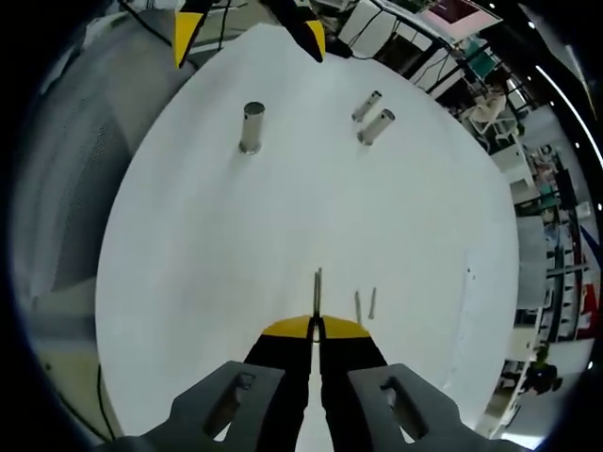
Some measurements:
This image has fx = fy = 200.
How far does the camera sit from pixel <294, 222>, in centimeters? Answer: 21.1 cm
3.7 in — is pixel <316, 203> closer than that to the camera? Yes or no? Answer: no
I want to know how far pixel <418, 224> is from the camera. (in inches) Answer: 10.7 in
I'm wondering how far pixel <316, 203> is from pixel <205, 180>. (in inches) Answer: 4.9 in
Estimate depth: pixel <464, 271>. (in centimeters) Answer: 30.2 cm
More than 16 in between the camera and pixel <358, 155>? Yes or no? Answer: no
